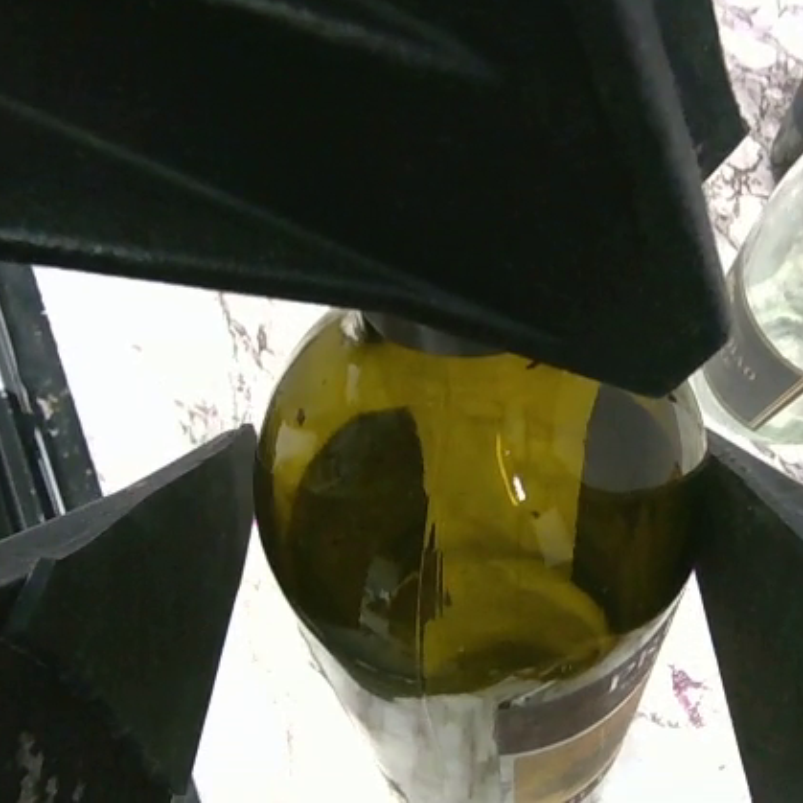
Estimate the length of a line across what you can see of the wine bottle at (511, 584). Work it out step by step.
Real size ~ 6.6 cm
Opposite edges: (259, 526), (668, 621)
Size in pixels = sqrt((668 - 259)**2 + (621 - 526)**2) = 420 px
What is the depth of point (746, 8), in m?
0.44
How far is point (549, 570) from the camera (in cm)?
10.5
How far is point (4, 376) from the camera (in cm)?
39.5
